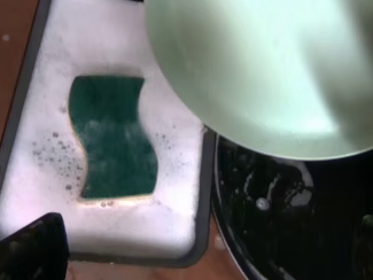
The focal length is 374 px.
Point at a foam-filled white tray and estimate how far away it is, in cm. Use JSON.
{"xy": [11, 125], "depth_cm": 32.9}
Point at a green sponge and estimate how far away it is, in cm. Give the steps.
Pixel: (112, 135)
Edge pixels: (104, 76), (122, 196)
Span in the image = √((122 − 104)² + (196 − 76)²) = 121 px
True span ≈ 11.3 cm
Depth = focal length × true span ÷ span in the image = 374 × 11.3 ÷ 121 = 34.9 cm
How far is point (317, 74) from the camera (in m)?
0.232
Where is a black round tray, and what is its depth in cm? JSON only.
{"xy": [300, 223], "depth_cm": 40.7}
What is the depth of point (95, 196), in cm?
32.9
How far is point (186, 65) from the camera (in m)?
0.242
